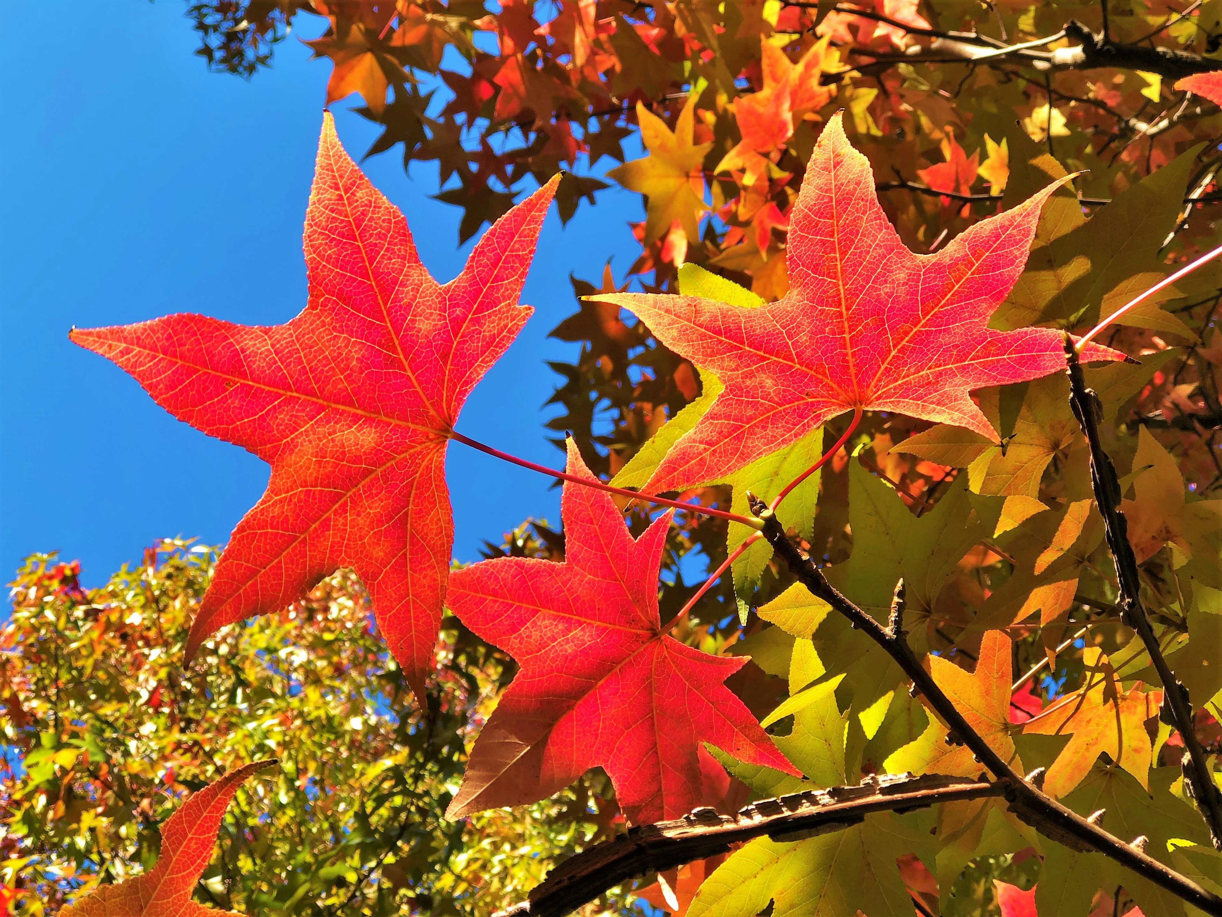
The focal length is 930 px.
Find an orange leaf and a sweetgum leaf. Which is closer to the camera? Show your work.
Orange leaf: pixel (1098, 729), depth ≈ 27.9 cm
Sweetgum leaf: pixel (345, 406), depth ≈ 23.0 cm
Comparison: 23.0 < 27.9
Closer to the camera: sweetgum leaf
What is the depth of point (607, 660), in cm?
24.6
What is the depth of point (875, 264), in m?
0.22
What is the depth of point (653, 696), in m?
0.25
